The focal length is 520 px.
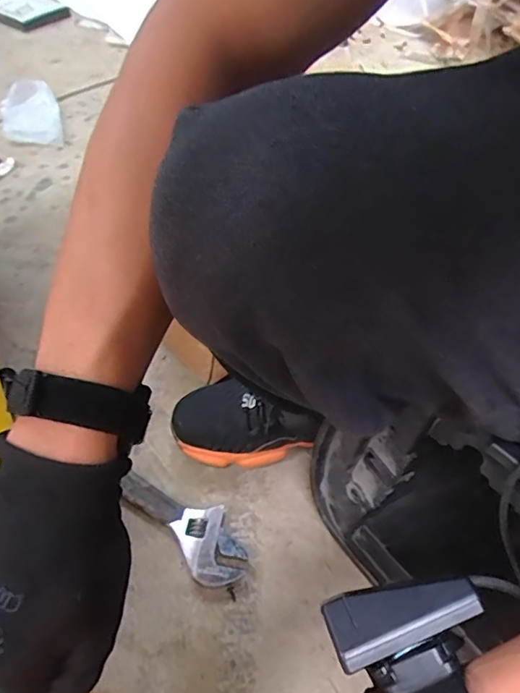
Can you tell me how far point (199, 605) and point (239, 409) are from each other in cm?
20.0

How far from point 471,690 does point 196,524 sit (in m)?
0.370

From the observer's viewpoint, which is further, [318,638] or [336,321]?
[318,638]

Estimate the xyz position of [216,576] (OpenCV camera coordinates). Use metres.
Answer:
(-0.043, 0.227, 0.503)

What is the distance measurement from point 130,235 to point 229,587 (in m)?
0.397

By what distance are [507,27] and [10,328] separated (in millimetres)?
1144

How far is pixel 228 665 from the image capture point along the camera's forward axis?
46.7 cm

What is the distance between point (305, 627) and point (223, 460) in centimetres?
19.1

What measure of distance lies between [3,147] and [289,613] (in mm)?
993

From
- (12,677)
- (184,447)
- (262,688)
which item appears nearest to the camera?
(12,677)

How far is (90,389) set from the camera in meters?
0.236

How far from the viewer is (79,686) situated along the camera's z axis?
0.242m

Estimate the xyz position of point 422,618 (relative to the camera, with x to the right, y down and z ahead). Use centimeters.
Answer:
(7.3, 12.2, 22.8)

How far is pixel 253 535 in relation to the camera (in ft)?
1.781

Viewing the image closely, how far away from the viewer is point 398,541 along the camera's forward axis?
1.631ft

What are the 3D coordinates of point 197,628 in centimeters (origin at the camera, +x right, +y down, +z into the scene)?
(-6.0, 27.0, 48.8)

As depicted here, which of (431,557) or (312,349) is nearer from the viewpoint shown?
(312,349)

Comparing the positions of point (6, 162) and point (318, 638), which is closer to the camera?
point (318, 638)

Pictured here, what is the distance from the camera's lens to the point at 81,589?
0.229 metres

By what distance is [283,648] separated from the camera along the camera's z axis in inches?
18.76

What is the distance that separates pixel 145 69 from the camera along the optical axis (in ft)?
0.807

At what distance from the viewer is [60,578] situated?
0.225m

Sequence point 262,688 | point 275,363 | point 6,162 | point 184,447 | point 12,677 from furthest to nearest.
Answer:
point 6,162 → point 184,447 → point 262,688 → point 12,677 → point 275,363
